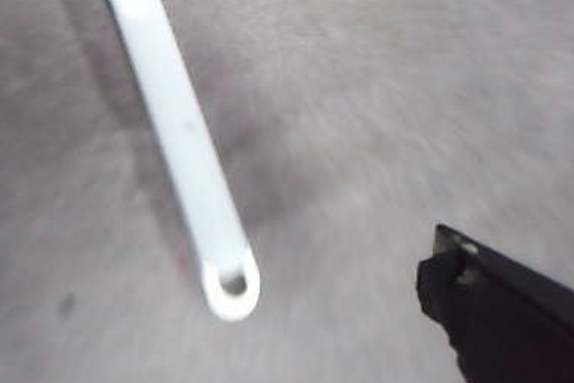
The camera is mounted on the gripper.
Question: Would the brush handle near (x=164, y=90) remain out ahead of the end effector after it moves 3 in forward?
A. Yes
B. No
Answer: A. Yes

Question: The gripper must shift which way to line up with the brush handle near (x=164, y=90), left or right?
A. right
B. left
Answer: B. left

